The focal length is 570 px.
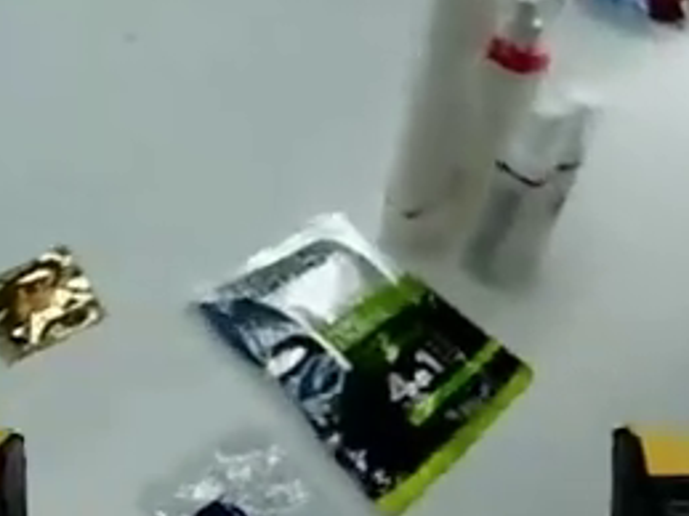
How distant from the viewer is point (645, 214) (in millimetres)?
419

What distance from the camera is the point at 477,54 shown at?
0.887 feet

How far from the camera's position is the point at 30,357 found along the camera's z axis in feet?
0.834

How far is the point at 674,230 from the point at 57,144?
49.3 cm

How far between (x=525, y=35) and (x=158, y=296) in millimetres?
250

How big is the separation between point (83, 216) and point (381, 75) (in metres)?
0.311

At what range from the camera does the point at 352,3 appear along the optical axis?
2.130 ft

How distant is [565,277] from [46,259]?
32.7 cm

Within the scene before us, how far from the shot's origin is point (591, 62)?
2.098 feet

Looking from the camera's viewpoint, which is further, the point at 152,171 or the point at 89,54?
the point at 89,54

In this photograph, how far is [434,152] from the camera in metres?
0.300

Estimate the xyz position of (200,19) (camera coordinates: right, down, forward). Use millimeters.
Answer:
(-154, -257, 559)

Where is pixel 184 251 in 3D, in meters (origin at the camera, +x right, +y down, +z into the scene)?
(-0.094, -0.003, 0.325)

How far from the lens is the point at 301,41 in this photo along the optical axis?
21.51 inches

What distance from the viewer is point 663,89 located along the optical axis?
0.625 metres

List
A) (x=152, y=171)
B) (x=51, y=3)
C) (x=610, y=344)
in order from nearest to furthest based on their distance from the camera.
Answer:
(x=610, y=344) < (x=152, y=171) < (x=51, y=3)

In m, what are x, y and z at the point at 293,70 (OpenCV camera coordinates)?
(-0.045, -0.172, 0.498)

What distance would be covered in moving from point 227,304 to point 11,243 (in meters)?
0.144

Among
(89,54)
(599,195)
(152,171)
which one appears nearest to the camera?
(152,171)

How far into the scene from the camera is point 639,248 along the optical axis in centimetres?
38.8

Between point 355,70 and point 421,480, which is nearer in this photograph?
point 421,480

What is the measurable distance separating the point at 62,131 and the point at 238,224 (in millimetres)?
173

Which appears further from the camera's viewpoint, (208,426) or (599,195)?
(599,195)
